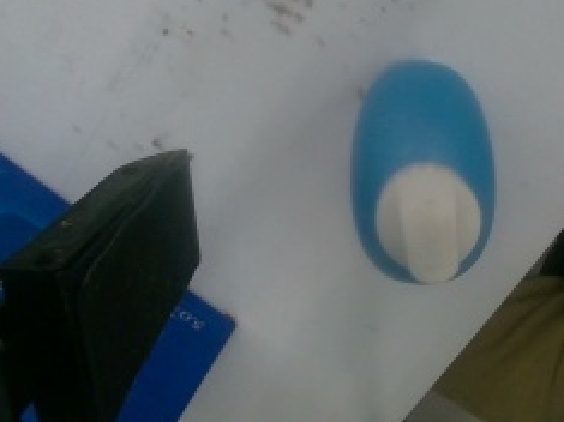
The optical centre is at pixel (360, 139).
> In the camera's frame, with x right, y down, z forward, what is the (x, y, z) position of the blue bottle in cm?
2.1, 0.0, 18.1
